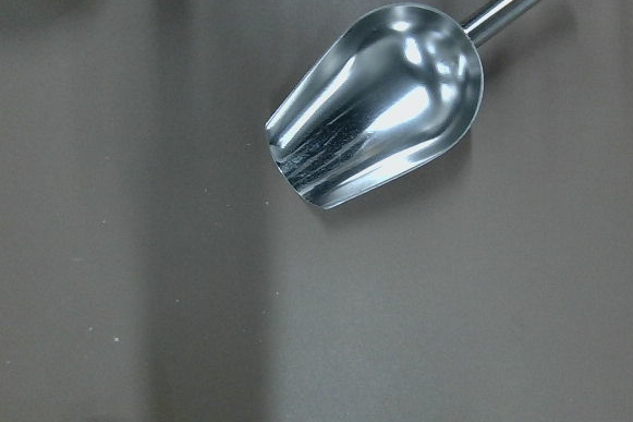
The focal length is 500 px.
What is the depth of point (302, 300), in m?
0.350
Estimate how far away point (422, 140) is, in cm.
32.4
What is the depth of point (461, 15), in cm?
34.3
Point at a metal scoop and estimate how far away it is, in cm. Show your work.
Pixel: (377, 107)
Opposite edges: (389, 5), (483, 94)
Apparent span = √((483 - 389)² + (94 - 5)²) = 129 px
True span ≈ 8.0 cm
Depth = focal length · true span / apparent span = 500 · 8.0 / 129 = 31.0 cm
